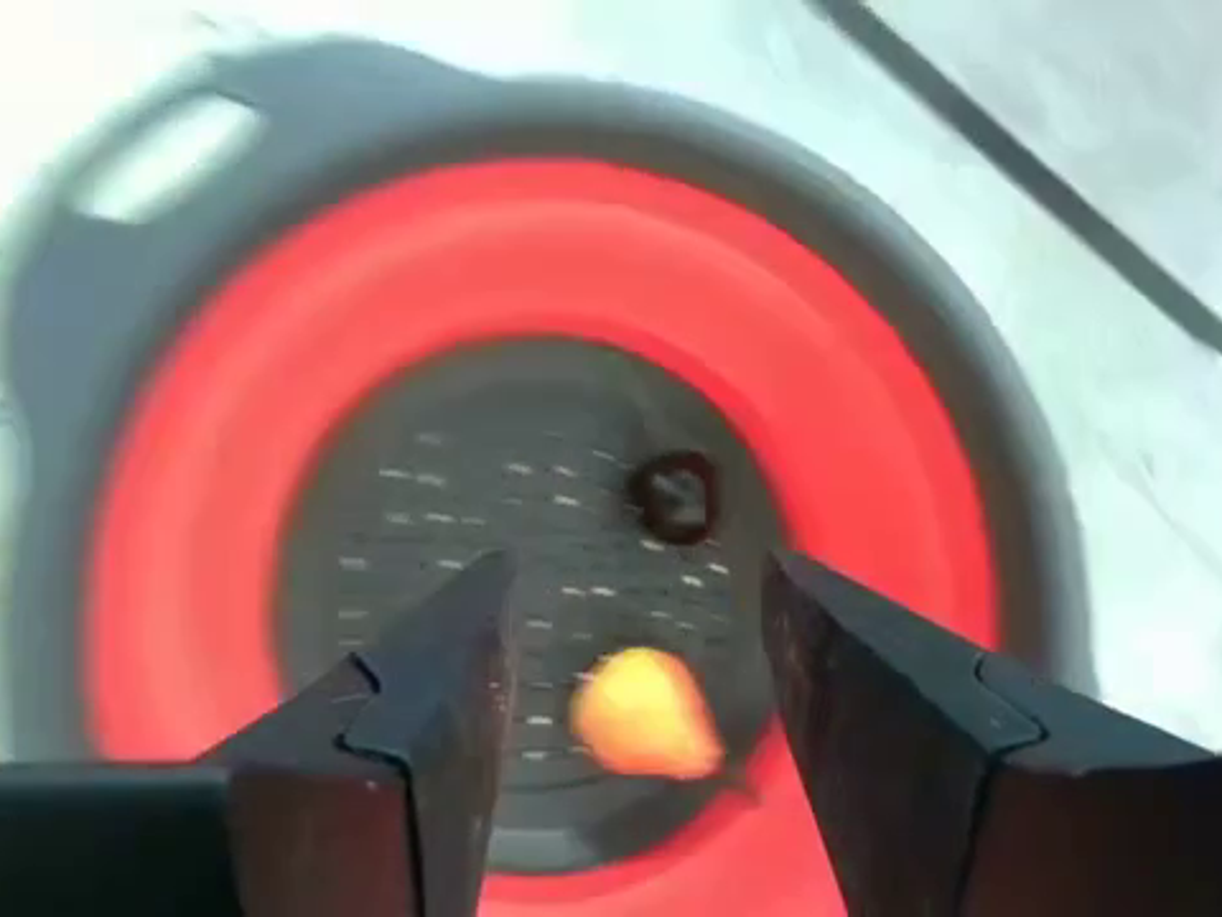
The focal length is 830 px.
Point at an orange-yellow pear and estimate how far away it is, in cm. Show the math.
Position in the image: (642, 722)
Opposite edges: (571, 713), (709, 713)
Span in pixels = 709 - 571 = 138 px
Real span: about 3.7 cm
Distance = focal length * real span / span in pixels = 830 * 3.7 / 138 = 22.3 cm
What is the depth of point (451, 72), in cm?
16.3
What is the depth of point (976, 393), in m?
0.177
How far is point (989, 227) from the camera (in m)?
0.418
